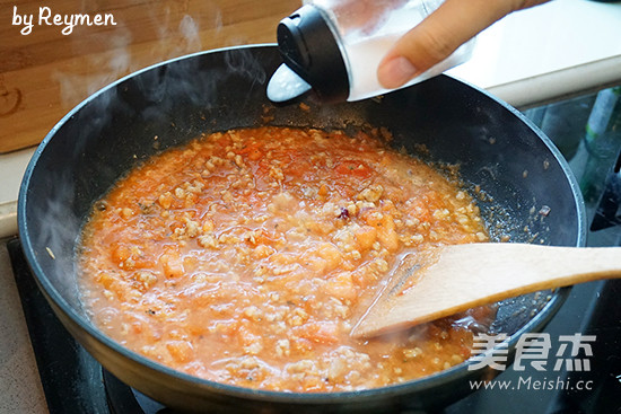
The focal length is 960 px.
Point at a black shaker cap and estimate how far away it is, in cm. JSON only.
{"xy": [314, 53], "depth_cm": 41.5}
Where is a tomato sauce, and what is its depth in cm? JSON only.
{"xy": [272, 258], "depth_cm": 50.8}
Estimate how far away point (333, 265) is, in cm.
50.7
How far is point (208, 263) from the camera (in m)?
0.507
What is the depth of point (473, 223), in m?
0.558
